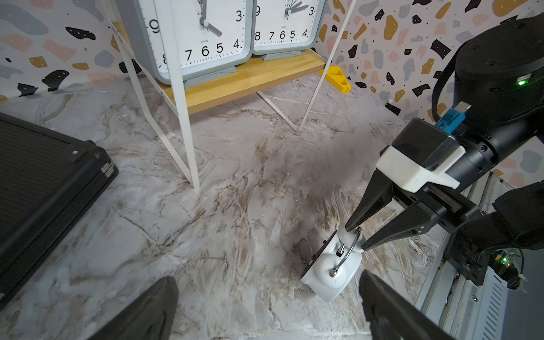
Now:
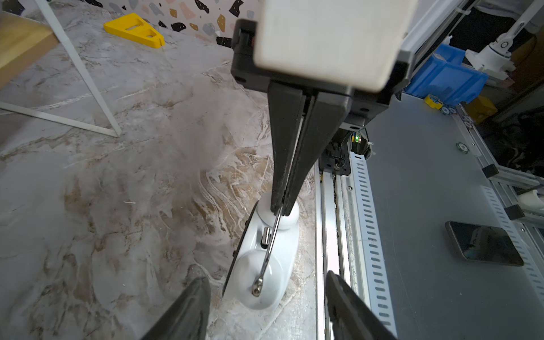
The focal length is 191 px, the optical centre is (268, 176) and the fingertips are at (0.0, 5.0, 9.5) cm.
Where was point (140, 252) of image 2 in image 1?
[278, 205]
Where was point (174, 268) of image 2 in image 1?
[292, 231]
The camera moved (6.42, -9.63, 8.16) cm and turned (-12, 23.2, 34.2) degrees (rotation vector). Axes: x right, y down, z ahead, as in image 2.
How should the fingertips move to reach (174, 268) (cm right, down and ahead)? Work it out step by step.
In image 1: (292, 231)
Lens distortion: small
Without the rotation = (292, 231) rotated by (12, -23.2, -34.2) degrees = (233, 192)
Shift in y = 192 − 268 = -76 px
Pixels from centre = 192 − 176 = 16 px
Depth = (focal length × move down − pixels from centre × move ahead) ÷ shift = (191 × (-9.63) − 16 × 8.16) ÷ (-76) = (-1839.33 − 130.56) ÷ (-76) = -1969.89 ÷ (-76) = 25.9 cm
Right of the camera ≈ -12.8 cm
Down from the camera ≈ 11.7 cm
Offset = (right, down, depth) − fingertips = (-12.8, 11.7, 25.9) − (0.0, 5.0, 9.5) = (-12.8, 6.7, 16.4) cm
Between the fingers? no
